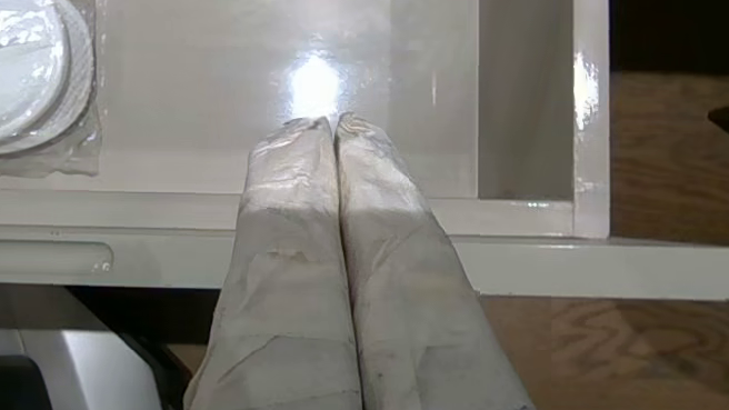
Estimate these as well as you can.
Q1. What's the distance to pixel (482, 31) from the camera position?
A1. It's roughly 44.4 centimetres from the lens.

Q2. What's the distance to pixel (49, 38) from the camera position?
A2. It's roughly 39.1 centimetres from the lens.

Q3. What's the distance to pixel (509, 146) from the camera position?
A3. It's roughly 39.0 centimetres from the lens.

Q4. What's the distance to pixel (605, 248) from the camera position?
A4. It's roughly 25.4 centimetres from the lens.

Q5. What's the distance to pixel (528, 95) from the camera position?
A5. It's roughly 36.4 centimetres from the lens.

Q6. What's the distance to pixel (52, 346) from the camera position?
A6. It's roughly 55.2 centimetres from the lens.

